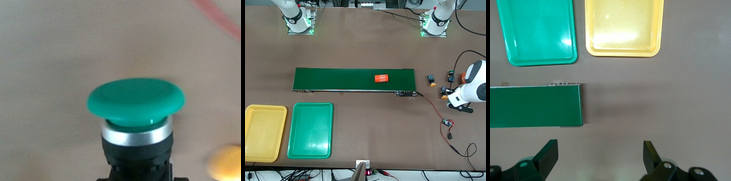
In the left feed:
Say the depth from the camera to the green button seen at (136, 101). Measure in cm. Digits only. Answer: 12.3
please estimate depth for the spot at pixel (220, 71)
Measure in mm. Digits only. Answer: 257
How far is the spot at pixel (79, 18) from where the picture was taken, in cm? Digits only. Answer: 25.5
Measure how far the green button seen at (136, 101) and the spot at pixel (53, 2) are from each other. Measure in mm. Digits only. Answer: 158
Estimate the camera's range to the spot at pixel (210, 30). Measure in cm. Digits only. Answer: 24.3
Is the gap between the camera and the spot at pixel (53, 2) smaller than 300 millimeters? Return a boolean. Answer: true
